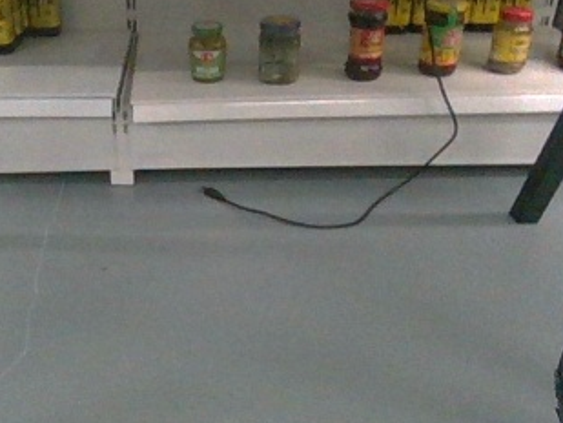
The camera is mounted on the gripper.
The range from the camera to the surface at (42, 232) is 1.16 meters.
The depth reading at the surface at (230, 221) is 1.23 meters.
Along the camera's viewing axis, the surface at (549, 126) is 1.34 meters out.
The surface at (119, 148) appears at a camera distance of 1.25 meters.
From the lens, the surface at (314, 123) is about 1.27 meters away.
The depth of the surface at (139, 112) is 1.21 meters.
